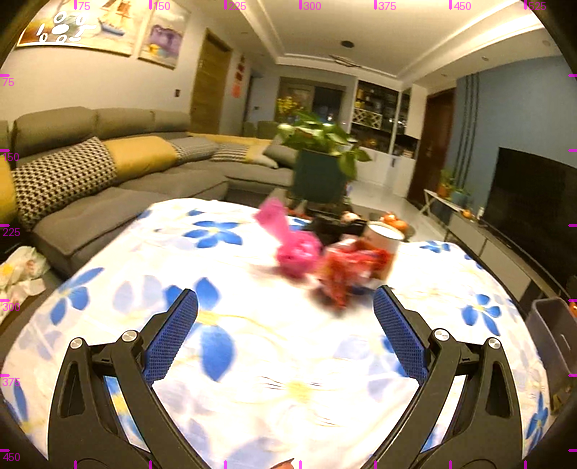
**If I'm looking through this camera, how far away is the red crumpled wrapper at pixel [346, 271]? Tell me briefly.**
Roughly 23.6 cm.

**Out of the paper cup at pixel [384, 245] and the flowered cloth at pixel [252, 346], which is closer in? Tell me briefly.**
The nearer one is the flowered cloth.

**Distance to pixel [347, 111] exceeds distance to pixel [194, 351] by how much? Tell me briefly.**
By about 422.5 cm.

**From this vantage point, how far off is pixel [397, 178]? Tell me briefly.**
The depth is 410.8 cm.

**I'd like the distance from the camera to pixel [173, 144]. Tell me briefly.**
Depth: 161.4 cm.

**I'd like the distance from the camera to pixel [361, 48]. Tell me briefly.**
Looks like 276.5 cm.

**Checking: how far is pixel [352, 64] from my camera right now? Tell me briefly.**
Estimated at 284.0 cm.

